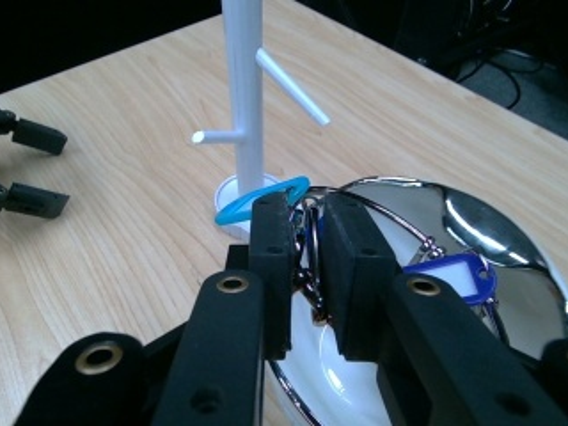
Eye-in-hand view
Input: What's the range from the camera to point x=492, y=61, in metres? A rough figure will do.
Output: 1.66 metres
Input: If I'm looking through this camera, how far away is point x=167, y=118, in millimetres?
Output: 388 millimetres
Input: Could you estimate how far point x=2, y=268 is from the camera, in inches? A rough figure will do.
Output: 11 inches
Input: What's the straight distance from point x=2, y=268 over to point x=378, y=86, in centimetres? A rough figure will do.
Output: 39 centimetres
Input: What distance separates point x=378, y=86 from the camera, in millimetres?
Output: 423 millimetres
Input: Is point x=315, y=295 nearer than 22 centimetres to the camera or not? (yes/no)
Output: Yes
